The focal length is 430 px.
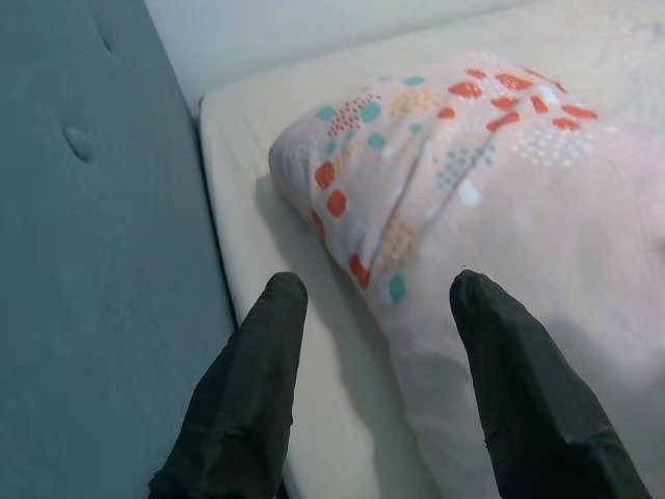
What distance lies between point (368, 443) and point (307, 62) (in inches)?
29.99

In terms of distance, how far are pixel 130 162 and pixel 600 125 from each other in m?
0.40

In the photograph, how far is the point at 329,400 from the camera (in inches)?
16.23

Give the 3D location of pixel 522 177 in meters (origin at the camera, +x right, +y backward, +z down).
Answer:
(0.151, -0.341, -0.057)

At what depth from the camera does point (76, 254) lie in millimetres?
195

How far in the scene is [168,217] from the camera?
1.229ft

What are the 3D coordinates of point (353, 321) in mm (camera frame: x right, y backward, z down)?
(20, -459, 80)

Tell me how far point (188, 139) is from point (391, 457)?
56.2 cm

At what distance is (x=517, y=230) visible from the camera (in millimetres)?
314

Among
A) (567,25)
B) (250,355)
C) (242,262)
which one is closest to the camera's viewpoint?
(250,355)

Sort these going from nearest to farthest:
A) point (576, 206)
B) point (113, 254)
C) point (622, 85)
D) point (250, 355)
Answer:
point (250, 355) → point (113, 254) → point (576, 206) → point (622, 85)

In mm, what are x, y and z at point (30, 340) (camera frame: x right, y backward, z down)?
(-104, -143, 31)

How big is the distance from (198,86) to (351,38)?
339 mm

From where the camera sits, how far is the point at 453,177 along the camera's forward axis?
0.37 m

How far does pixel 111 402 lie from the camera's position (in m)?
0.18

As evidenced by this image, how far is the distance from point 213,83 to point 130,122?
571 millimetres

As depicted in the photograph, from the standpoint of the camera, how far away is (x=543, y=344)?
0.07 meters

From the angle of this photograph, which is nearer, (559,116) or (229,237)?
(559,116)

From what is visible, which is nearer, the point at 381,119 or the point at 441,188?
the point at 441,188

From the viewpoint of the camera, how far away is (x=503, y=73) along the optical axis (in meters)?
0.47

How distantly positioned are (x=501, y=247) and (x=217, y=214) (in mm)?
424

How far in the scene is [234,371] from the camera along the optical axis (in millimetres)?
68
